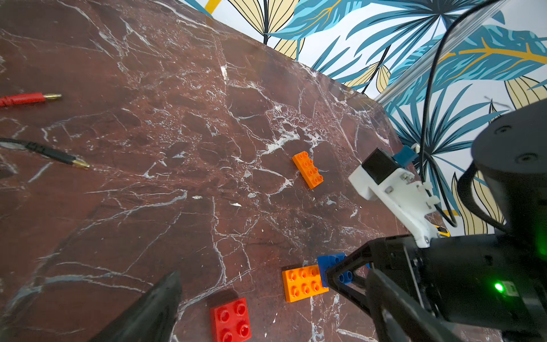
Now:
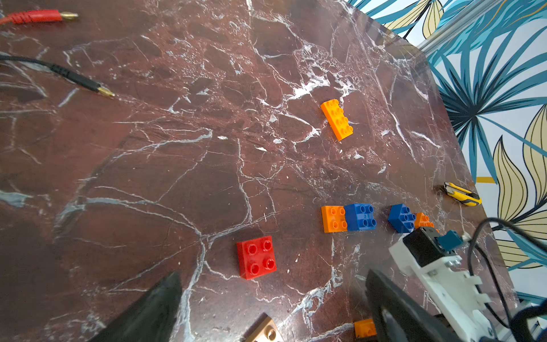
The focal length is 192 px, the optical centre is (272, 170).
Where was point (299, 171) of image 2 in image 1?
[274, 222]
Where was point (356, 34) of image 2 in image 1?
[321, 93]
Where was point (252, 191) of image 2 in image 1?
[226, 249]
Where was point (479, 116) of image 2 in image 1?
[433, 156]
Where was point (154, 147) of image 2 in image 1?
[126, 214]
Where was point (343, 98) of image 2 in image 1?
[312, 149]
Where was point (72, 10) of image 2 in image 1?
[56, 92]
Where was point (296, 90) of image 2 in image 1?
[268, 145]
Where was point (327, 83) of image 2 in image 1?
[297, 137]
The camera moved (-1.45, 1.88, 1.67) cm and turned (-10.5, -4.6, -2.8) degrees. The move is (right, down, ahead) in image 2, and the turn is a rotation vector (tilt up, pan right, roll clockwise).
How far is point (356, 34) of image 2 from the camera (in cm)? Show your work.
Match in image 1: (321, 93)
Lens distortion: small, but non-square pixels can throw off triangulation
Estimated depth ≈ 46.0 cm
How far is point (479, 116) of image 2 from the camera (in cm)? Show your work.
Match in image 1: (433, 156)
Lens distortion: small
With the camera's turn undone = (433, 156) rotated by (10.5, 4.6, 2.8) degrees = (468, 126)
Shift in x = 468 - 479 = -11 px
Pixels from centre = 468 - 272 = 196 px
Depth = (focal length * move right - pixels from centre * move ahead) / shift = (192 * (-1.45) - 196 * 1.67) / (-11) = (-278.4 - 327.32) / (-11) = -605.72 / (-11) = 55.1 cm
